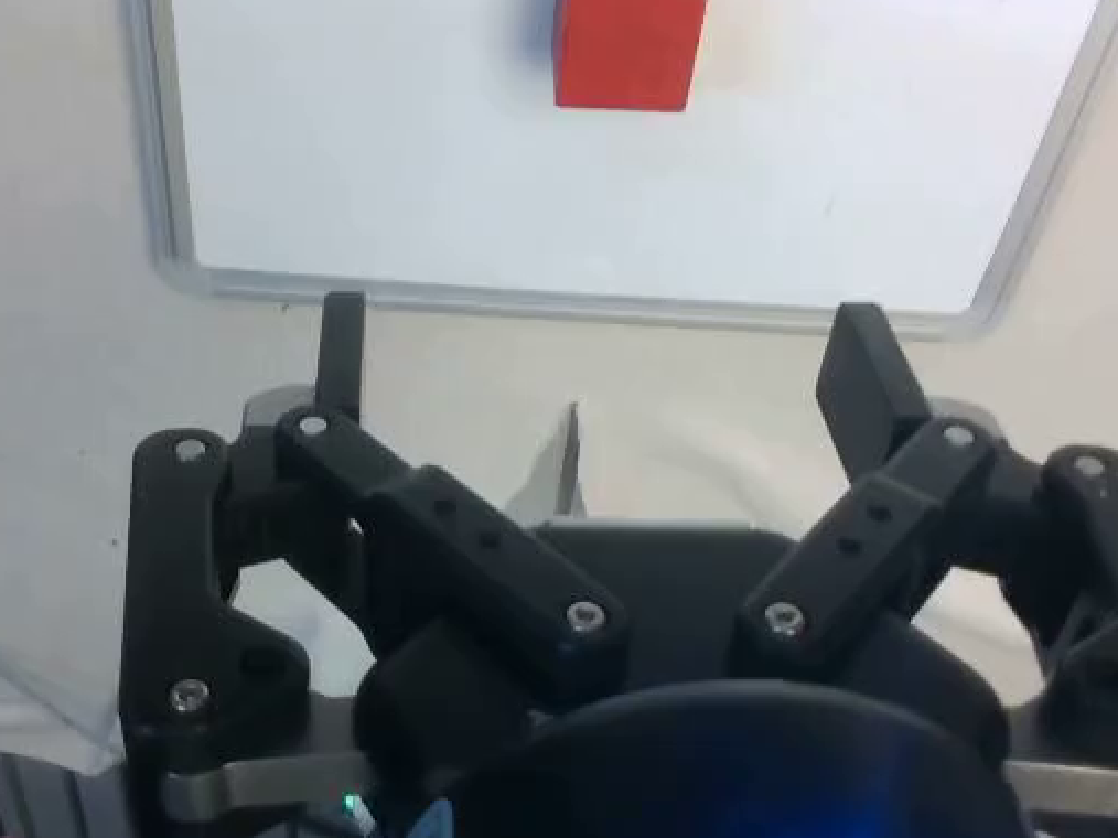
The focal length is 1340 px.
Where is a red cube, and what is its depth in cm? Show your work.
Location: (629, 7)
Endpoints: (555, 27), (701, 34)
Size in the image = sqrt((701 - 555)**2 + (34 - 27)**2) = 146 px
Actual size ~ 5.1 cm
Depth = focal length * actual size / size in the image = 1340 * 5.1 / 146 = 46.8 cm
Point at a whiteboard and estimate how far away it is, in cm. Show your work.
Location: (369, 135)
Endpoints: (164, 141), (1063, 141)
Size in the image = 1063 - 164 = 899 px
Actual size ~ 38.0 cm
Depth = focal length * actual size / size in the image = 1340 * 38.0 / 899 = 56.6 cm
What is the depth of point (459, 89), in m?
0.559
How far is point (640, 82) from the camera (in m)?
0.495
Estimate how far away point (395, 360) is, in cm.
67.4
